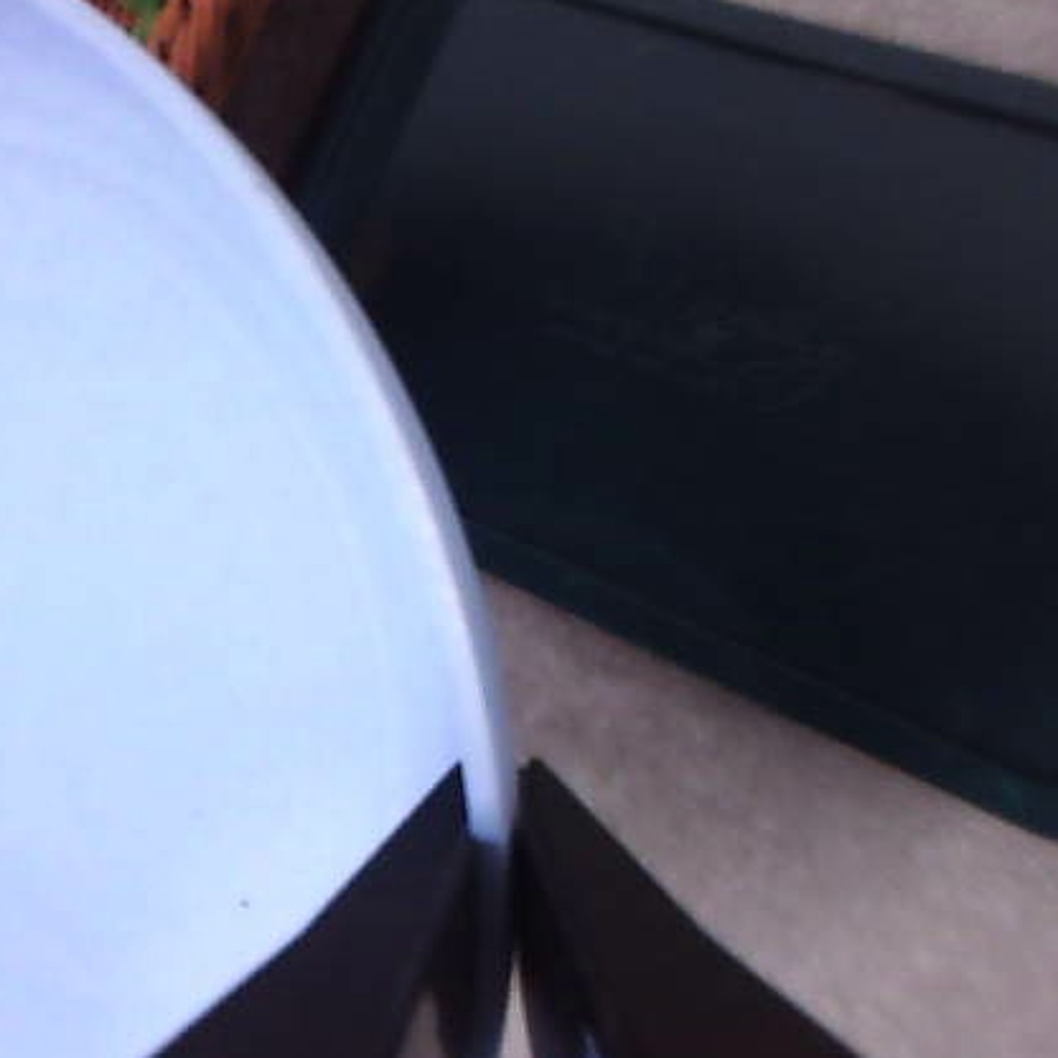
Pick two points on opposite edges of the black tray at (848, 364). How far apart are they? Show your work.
True size: about 16.3 cm
Edges: (710, 672), (871, 41)
Apparent size = sqrt((871 - 710)^2 + (672 - 41)^2) = 651 px
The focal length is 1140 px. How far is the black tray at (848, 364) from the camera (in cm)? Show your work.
Depth = focal length * true size / apparent size = 1140 * 16.3 / 651 = 28.5 cm
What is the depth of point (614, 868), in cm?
9.4
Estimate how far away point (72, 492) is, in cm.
15.5
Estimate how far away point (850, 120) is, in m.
0.289
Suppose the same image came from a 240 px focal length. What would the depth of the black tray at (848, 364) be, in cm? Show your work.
Depth = focal length * true size / apparent size = 240 * 16.3 / 651 = 6.0 cm
